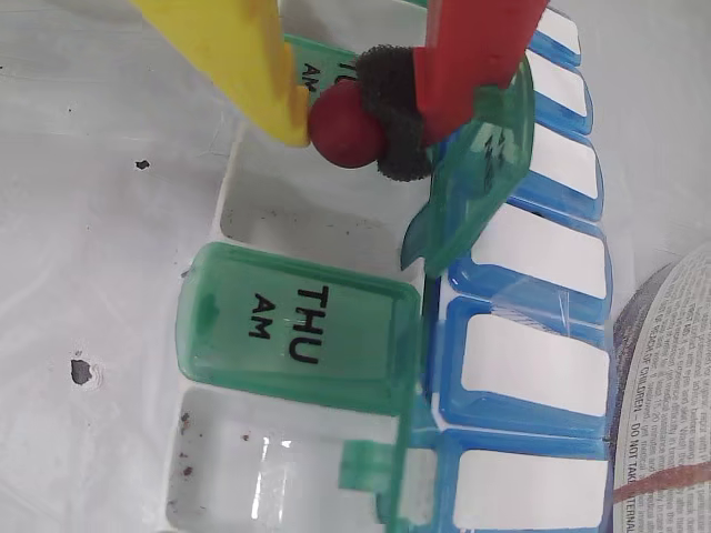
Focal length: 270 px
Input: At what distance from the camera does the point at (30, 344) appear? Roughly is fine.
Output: I'd estimate 12cm.
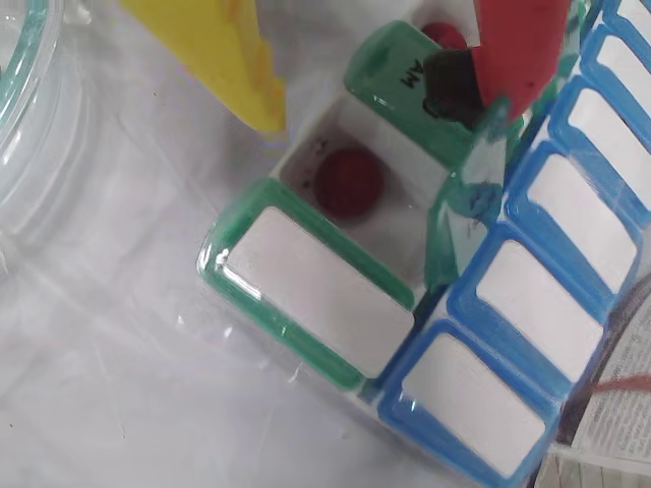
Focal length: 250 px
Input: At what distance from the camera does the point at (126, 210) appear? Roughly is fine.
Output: I'd estimate 16cm.
